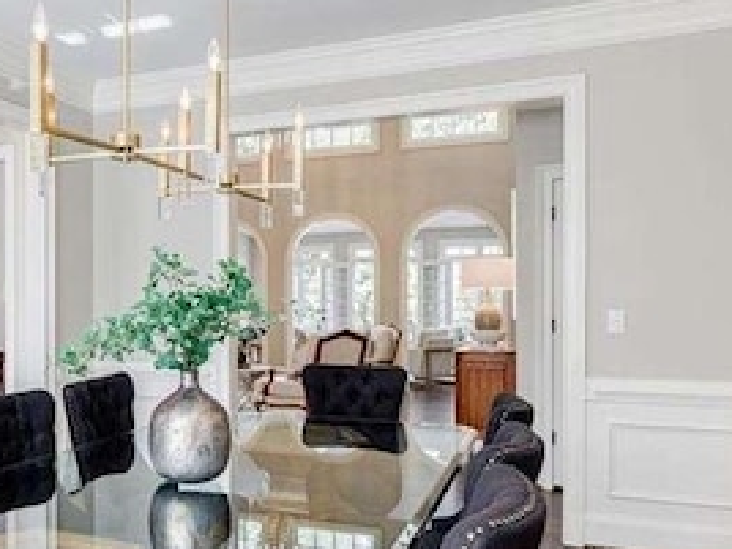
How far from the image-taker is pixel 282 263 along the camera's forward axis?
13.0m

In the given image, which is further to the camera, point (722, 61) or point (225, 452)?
point (722, 61)

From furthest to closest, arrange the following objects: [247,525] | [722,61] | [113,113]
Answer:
[113,113]
[722,61]
[247,525]

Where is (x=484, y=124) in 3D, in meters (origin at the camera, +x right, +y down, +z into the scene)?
(1.54, -2.09, 12.62)

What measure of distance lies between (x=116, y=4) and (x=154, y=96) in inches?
45.8

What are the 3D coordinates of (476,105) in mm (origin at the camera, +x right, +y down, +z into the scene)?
(508, -839, 4482)

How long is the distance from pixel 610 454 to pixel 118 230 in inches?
118

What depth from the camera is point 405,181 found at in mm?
12845

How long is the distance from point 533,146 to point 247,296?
355cm

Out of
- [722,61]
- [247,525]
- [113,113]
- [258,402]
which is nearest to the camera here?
[247,525]

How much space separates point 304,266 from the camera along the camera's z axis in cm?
1463

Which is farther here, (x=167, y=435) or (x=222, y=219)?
(x=222, y=219)

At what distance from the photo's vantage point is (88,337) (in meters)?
2.12

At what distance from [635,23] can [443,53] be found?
85 cm

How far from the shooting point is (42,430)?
9.21 feet

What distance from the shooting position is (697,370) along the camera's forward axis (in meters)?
4.21

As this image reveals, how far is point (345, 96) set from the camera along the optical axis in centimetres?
467

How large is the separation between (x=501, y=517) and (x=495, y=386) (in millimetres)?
5302

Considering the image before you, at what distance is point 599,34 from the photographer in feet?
14.2

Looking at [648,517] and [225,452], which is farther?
[648,517]

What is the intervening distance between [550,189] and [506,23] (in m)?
1.40

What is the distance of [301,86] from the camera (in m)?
4.73

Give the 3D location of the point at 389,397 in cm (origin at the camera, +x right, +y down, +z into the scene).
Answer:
(8, 57, 394)
